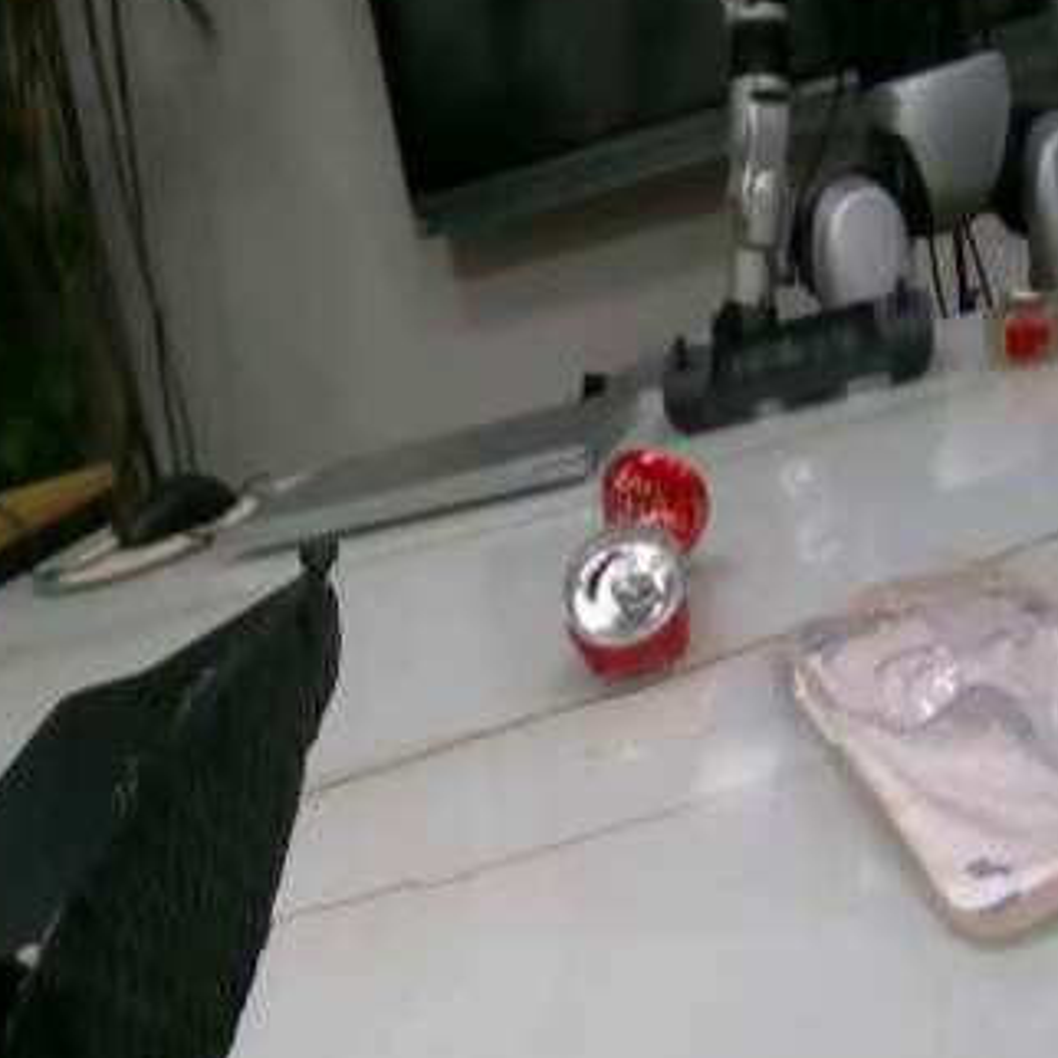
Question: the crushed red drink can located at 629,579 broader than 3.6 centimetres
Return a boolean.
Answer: True

